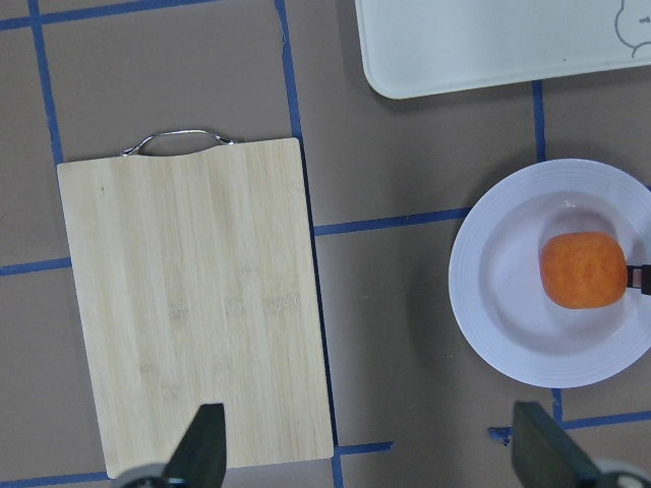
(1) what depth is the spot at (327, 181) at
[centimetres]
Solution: 47.4 cm
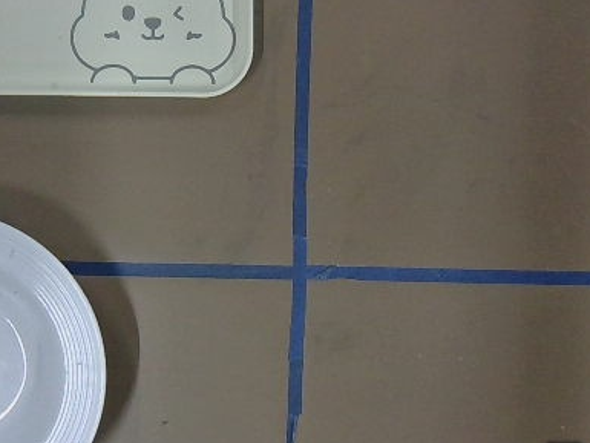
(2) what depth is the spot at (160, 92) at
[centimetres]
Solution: 49.9 cm
